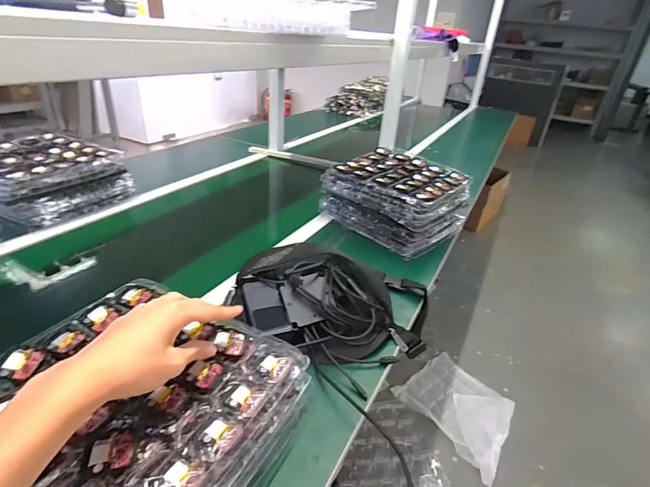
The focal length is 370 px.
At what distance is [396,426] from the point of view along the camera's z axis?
1.23 m

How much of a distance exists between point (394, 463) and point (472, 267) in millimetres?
1313

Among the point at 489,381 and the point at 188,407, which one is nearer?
the point at 188,407

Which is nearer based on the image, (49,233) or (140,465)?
(140,465)

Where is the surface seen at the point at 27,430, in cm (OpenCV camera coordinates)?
(-19.0, 12.0, 24.6)

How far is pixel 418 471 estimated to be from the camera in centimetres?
111.9

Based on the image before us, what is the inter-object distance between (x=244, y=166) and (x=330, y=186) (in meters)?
0.50

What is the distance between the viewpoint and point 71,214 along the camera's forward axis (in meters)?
0.88

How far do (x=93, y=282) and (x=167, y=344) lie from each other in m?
0.79

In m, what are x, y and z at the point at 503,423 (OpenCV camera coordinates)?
(0.610, 0.611, 1.252)

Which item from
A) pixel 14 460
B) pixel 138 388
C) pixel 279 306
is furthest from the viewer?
pixel 279 306

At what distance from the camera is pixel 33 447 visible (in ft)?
0.79

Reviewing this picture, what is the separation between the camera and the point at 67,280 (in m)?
0.94

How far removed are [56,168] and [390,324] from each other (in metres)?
0.78

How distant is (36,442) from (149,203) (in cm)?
92.6

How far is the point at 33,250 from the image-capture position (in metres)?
0.83

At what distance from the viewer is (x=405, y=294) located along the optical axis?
0.72m

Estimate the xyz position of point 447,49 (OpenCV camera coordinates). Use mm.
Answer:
(576, -901, 1725)

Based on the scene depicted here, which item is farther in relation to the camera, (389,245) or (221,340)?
(389,245)

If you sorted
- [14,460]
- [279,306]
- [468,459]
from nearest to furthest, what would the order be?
[14,460] → [279,306] → [468,459]

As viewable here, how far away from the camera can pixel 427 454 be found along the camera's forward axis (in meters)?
1.16

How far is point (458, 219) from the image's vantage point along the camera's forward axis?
3.094 feet

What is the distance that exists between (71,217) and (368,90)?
1876 mm
